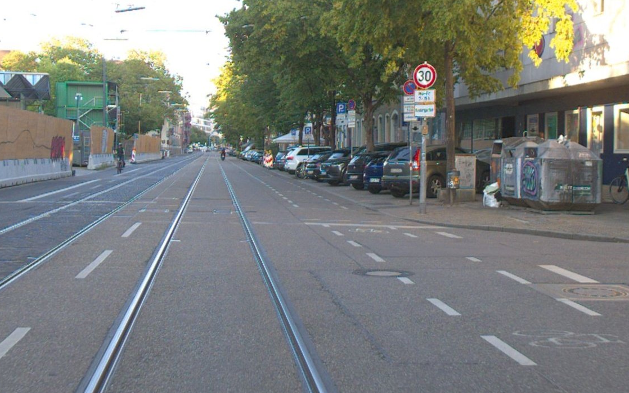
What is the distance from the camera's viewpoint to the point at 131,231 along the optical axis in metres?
16.6

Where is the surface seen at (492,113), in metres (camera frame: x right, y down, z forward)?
(7.21, -3.22, 37.07)

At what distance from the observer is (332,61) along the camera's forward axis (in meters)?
37.4

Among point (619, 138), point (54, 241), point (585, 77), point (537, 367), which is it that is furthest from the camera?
point (619, 138)

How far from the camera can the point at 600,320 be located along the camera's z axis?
8496 mm

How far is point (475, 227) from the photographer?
19.3 meters

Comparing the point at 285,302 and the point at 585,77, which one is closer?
the point at 285,302

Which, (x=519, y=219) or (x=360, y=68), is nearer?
(x=519, y=219)

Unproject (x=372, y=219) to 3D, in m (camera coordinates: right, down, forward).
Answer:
(1.33, 0.51, 21.06)

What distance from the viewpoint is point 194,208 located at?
76.2 ft

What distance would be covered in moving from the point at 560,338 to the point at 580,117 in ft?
70.6

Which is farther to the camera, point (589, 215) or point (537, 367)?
point (589, 215)

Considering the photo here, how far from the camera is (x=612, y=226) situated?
18.1 meters

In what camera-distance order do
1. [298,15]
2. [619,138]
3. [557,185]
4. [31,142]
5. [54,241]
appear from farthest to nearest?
[31,142], [298,15], [619,138], [557,185], [54,241]

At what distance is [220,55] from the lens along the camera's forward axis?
68447mm

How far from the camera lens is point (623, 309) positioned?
9114 millimetres

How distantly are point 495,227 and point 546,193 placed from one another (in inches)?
117

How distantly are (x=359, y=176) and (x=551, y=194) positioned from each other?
1455 centimetres

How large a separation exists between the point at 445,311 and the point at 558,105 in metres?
22.5

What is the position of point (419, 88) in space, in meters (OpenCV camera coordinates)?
(3.03, -2.96, 26.14)

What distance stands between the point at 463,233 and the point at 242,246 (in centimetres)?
525

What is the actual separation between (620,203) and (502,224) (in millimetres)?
6345

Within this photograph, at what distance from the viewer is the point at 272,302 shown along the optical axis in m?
9.07
